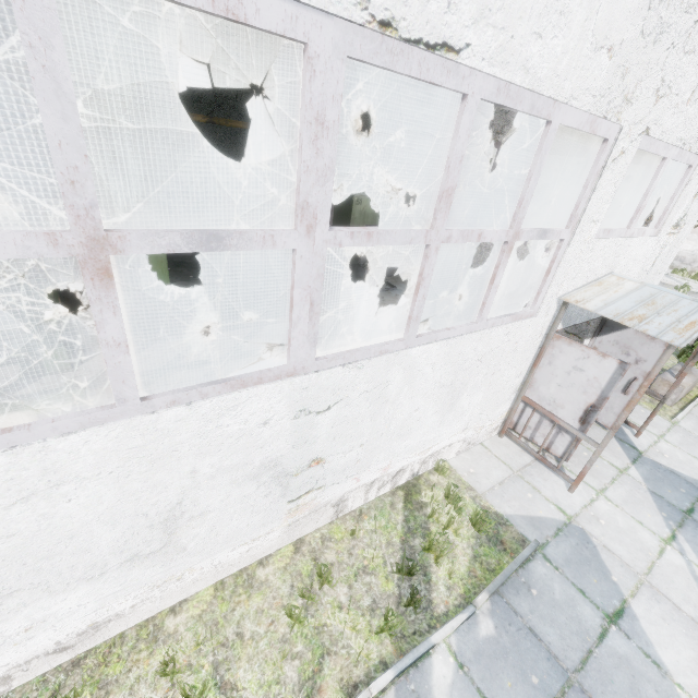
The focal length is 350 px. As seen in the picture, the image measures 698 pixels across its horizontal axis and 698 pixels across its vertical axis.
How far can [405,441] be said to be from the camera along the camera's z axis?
196 inches

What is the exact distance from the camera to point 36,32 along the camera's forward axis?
4.74 feet

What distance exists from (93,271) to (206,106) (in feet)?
62.4

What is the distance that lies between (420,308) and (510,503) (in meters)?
3.93

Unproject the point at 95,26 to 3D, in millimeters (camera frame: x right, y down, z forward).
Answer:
(-9536, -12120, 13125)

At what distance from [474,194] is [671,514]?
15987 millimetres

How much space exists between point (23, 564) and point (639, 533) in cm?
763

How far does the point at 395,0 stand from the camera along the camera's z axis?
6.89 ft

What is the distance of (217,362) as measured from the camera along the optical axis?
25.1 feet

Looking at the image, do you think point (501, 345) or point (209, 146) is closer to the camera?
point (501, 345)

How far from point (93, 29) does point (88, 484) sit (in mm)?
18902

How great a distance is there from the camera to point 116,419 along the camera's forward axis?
2463mm

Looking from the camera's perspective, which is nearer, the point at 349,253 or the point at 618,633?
the point at 618,633

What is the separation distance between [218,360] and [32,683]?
5.32 m

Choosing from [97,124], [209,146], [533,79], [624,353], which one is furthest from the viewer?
[209,146]

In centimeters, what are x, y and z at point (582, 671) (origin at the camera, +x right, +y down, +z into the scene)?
(257, 354, 383)

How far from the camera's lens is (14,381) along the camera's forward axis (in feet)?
20.7

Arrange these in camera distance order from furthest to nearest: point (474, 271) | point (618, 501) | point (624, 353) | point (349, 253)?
point (349, 253)
point (474, 271)
point (624, 353)
point (618, 501)

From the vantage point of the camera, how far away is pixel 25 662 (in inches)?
121

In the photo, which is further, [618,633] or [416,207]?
[416,207]

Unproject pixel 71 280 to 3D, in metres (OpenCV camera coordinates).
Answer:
(-5.83, -1.43, 7.32)

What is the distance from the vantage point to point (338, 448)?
4133 millimetres

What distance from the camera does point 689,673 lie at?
3.95m
